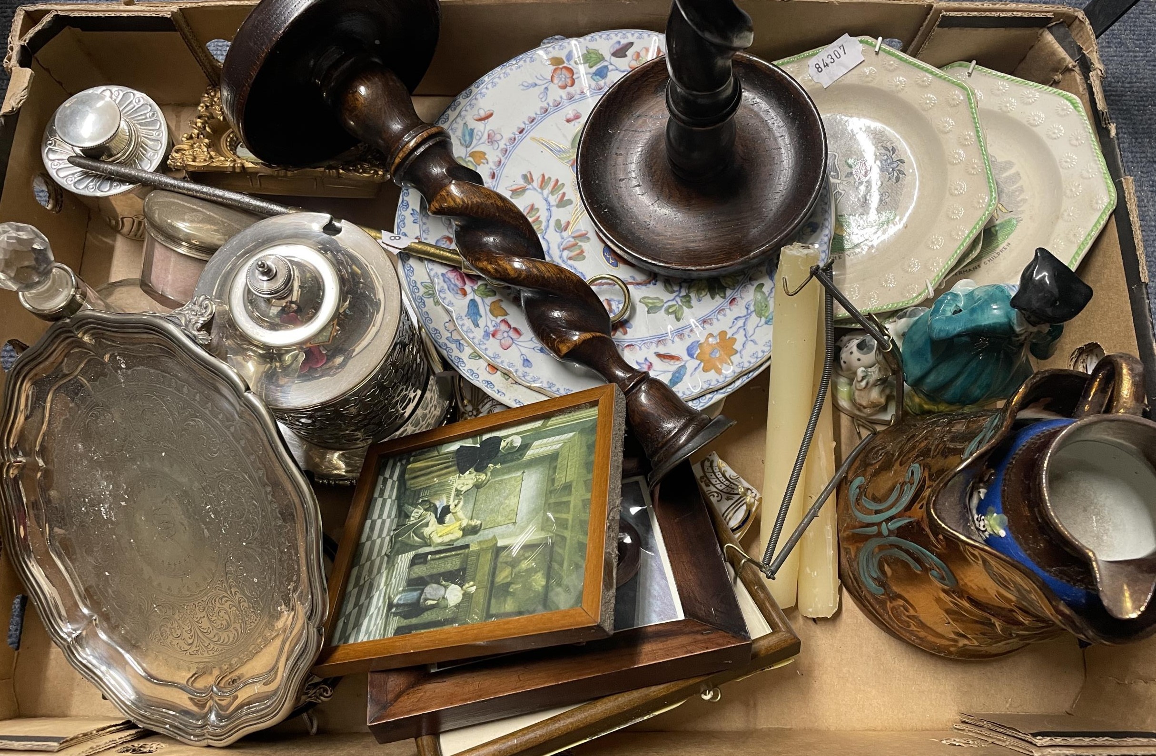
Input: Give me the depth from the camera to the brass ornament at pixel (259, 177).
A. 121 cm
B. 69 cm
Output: B. 69 cm
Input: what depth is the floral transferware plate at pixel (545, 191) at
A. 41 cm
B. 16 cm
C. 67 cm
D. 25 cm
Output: C. 67 cm
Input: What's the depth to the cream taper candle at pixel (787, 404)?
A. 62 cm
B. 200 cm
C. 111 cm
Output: A. 62 cm
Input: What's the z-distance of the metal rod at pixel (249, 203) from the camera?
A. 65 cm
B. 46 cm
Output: A. 65 cm
